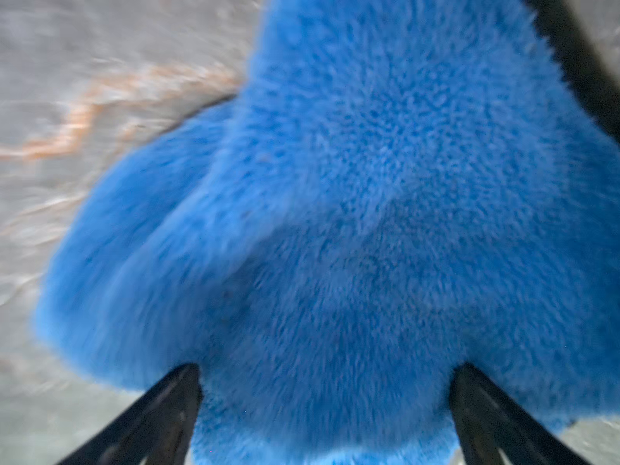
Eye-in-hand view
Does the direction the gripper faces take it within 3 cm of the plush royal-blue microfibre cloth at pixel (391, 202)? (Y/N) Answer: N
How far should the end effector advance along its axis to be level with the plush royal-blue microfibre cloth at pixel (391, 202), in centimeters? Answer: 1.4 cm
